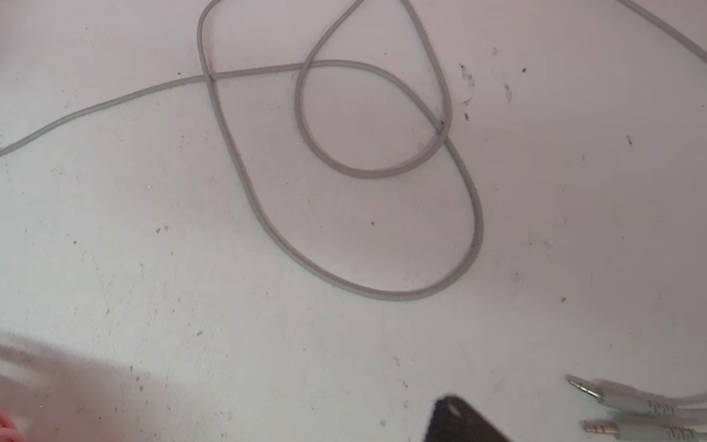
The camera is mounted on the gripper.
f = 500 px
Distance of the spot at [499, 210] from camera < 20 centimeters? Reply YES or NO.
NO.

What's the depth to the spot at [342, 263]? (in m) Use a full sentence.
In camera coordinates, the spot at [342, 263] has a depth of 0.322 meters.

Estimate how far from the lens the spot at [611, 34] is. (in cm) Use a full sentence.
The camera is separated from the spot at [611, 34] by 40.8 centimeters.

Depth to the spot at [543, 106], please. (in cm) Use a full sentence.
From the viewpoint of this photo, the spot at [543, 106] is 38.1 centimeters away.

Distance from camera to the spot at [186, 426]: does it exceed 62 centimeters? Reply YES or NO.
NO.

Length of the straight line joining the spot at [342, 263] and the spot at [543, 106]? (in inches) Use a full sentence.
The direct distance between the spot at [342, 263] and the spot at [543, 106] works out to 6.7 inches.

